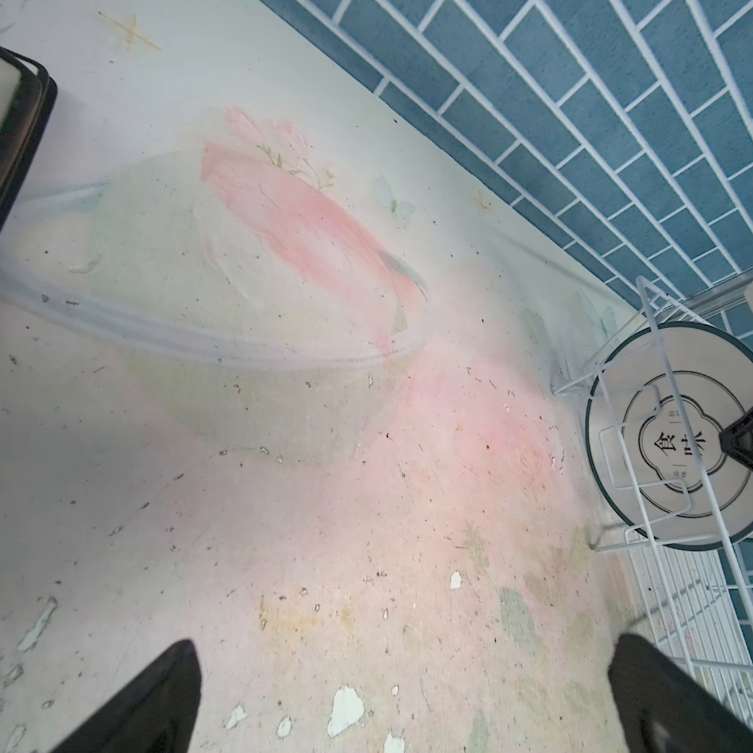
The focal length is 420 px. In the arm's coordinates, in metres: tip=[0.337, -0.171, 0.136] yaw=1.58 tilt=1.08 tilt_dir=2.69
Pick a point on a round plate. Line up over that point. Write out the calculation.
Round plate: pixel (724, 380)
Where the gripper would land: (210, 645)
Offset right in the image ≈ 0.309 m
Offset up in the image ≈ 0.165 m
Image right, in the arm's axes = (cos(yaw), sin(yaw)) = (cos(1.58), sin(1.58)) = (-0.009, 1.000)
Image up, in the arm's axes = (-sin(yaw), cos(yaw)) = (-1.000, -0.009)
Move = offset right · image right + offset up · image up = 0.309 · (-0.009, 1.000) + 0.165 · (-1.000, -0.009) = (-0.168, 0.308) m
New position = tip + move = (0.337, -0.171) + (-0.168, 0.308) = (0.169, 0.137) m
Length of the move = √((-0.168)² + 0.308²) = 0.351 m
Lined up to begin with (within 0.02 m)? 0.351 ≥ 0.02, so no
